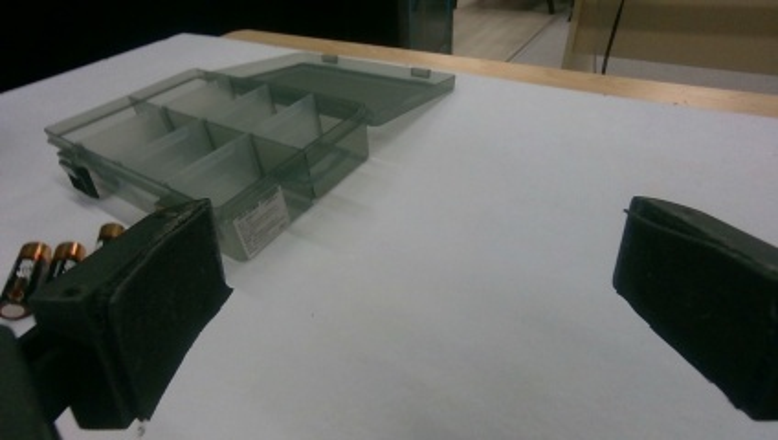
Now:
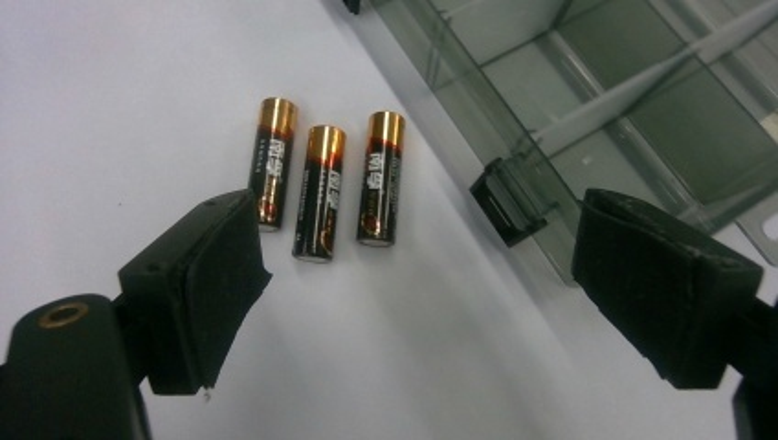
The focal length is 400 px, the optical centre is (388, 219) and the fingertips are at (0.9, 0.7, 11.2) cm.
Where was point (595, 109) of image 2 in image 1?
[201, 163]
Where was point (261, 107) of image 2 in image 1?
[21, 247]
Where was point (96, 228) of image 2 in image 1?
out of view
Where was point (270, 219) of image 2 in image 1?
[18, 299]
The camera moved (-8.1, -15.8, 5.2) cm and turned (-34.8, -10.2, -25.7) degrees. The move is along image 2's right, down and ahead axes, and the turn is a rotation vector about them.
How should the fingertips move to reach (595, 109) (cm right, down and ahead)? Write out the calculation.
Match in image 1: (201, 163)
Lens distortion: small
With the camera's turn undone = (201, 163) rotated by (34.8, 10.2, 25.7) degrees = (347, -226)
Disparity in y = -226 - 109 = -335 px
Pixels from centre = -226 - 219 = -445 px
Depth = (focal length * move down - pixels from centre * move ahead) / disparity = (400 * (-15.8) - (-445) * 5.2) / (-335) = (-6320 - (-2314)) / (-335) = -4006 / (-335) = 12.0 cm
Right of the camera = (x - centre x) * depth / focal length = (595 - 388) * 12.0 / 400 = 6.2 cm
Down from the camera = (y - centre y) * depth / focal length = (109 - 219) * 12.0 / 400 = -3.3 cm
Offset = (right, down, depth) - fingertips = (6.2, -3.3, 12.0) - (0.9, 0.7, 11.2) = (5.3, -4.0, 0.8) cm
Would closing now pinch that exact spot? no
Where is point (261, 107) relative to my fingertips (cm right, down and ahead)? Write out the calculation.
Match in image 1: (21, 247)
Lens distortion: small
With the camera's turn undone = (21, 247) rotated by (34.8, 10.2, 25.7) degrees = (138, -180)
Disparity in y = -180 - 107 = -287 px
Pixels from centre = -180 - 219 = -399 px
Depth = (focal length * move down - pixels from centre * move ahead) / disparity = (400 * (-15.8) - (-399) * 5.2) / (-287) = (-6320 - (-2074.8)) / (-287) = -4245.2 / (-287) = 14.8 cm
Right of the camera = (x - centre x) * depth / focal length = (261 - 388) * 14.8 / 400 = -4.7 cm
Down from the camera = (y - centre y) * depth / focal length = (107 - 219) * 14.8 / 400 = -4.1 cm
Offset = (right, down, depth) - fingertips = (-4.7, -4.1, 14.8) - (0.9, 0.7, 11.2) = (-5.6, -4.8, 3.6) cm
Would closing now pinch that exact spot? no
